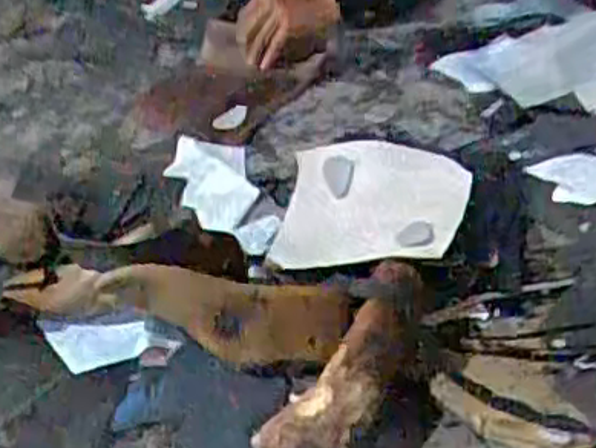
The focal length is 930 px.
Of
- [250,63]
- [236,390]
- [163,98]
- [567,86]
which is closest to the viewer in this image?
[236,390]

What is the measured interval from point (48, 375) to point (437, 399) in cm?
34.3

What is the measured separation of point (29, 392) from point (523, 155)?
1.983 feet

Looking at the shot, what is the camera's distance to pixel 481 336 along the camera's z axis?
33.69 inches

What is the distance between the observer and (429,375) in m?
0.781

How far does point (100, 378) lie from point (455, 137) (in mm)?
520

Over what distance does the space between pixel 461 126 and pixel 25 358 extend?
0.587 m

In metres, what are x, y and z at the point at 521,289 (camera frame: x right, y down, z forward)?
(0.214, 0.063, 0.902)

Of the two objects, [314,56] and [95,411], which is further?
[314,56]

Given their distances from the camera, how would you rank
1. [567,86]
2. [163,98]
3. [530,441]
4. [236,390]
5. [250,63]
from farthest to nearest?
[163,98]
[250,63]
[567,86]
[236,390]
[530,441]

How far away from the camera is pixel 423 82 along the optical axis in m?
1.266

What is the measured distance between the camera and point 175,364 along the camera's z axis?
831mm

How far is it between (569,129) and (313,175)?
298 mm

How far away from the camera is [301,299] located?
842 millimetres

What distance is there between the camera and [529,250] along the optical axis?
3.109ft

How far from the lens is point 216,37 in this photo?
1.367m

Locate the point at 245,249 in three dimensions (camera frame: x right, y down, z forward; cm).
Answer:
(-5.4, 2.6, 96.3)

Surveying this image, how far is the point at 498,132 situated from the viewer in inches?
43.79

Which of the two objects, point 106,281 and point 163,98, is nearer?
point 106,281

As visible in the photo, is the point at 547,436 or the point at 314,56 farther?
the point at 314,56

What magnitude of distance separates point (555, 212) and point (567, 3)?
52.1 centimetres

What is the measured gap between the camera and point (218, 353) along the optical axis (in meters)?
0.858

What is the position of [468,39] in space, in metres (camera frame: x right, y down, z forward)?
(0.259, -0.281, 1.447)
